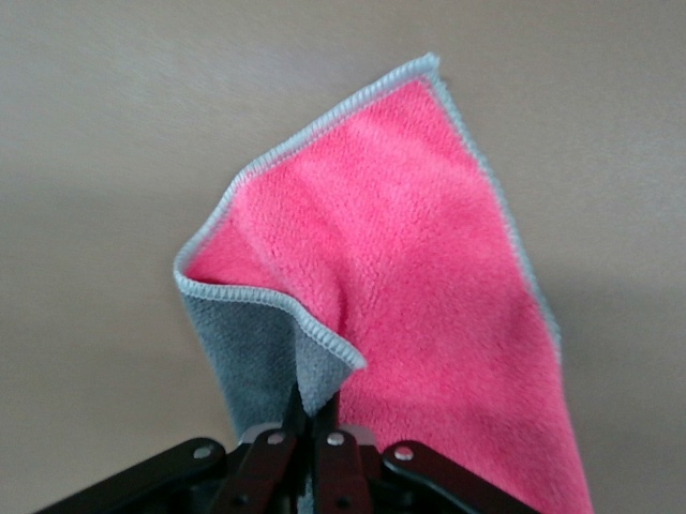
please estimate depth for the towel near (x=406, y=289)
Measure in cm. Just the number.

15.5

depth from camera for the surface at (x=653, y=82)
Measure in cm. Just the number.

14.5

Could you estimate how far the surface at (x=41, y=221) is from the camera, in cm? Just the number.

16.4

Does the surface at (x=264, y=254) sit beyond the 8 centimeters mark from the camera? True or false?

True

